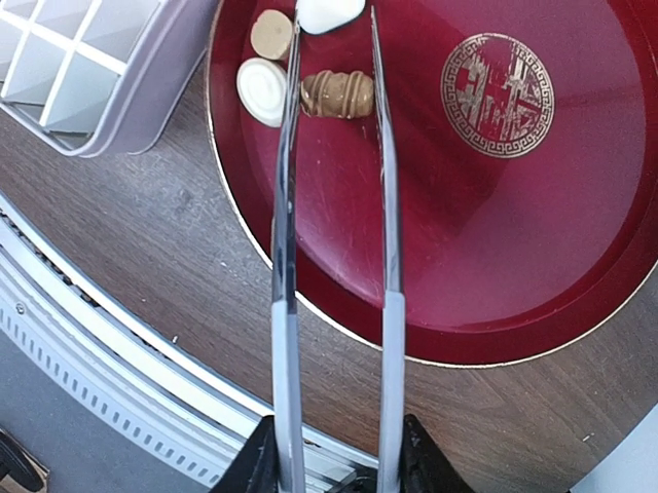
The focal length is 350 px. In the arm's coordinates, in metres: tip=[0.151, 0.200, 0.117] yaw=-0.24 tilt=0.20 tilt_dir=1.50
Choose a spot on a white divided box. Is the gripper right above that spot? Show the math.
White divided box: at (129, 81)
Where the gripper would land: (343, 314)
Gap right in the image ≈ -0.089 m
Gap up in the image ≈ 0.116 m
Image right, in the arm's axes = (cos(yaw), sin(yaw)) = (cos(-0.24), sin(-0.24)) = (0.971, -0.238)
Image up, in the arm's axes = (-sin(yaw), cos(yaw)) = (0.238, 0.971)
Move = gap right × image right + gap up × image up = -0.089 × (0.971, -0.238) + 0.116 × (0.238, 0.971) = (-0.059, 0.134) m
New position = tip + move = (0.151, 0.200) + (-0.059, 0.134) = (0.092, 0.334) m
Distance to move = √((-0.059)² + 0.134²) = 0.146 m
Lined up (within 0.02 m)? 0.146 ≥ 0.02, so no
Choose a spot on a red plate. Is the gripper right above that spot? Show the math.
Red plate: at (524, 102)
Where the gripper would land: (343, 314)
Gap right in the image ≈ 0.102 m
Gap up in the image ≈ 0.113 m
Image right, in the arm's axes = (cos(yaw), sin(yaw)) = (cos(-0.24), sin(-0.24)) = (0.971, -0.238)
Image up, in the arm's axes = (-sin(yaw), cos(yaw)) = (0.238, 0.971)
Move = gap right × image right + gap up × image up = 0.102 × (0.971, -0.238) + 0.113 × (0.238, 0.971) = (0.126, 0.085) m
New position = tip + move = (0.151, 0.200) + (0.126, 0.085) = (0.277, 0.285) m
Distance to move = √(0.126² + 0.085²) = 0.152 m
Lined up (within 0.02 m)? 0.152 ≥ 0.02, so no
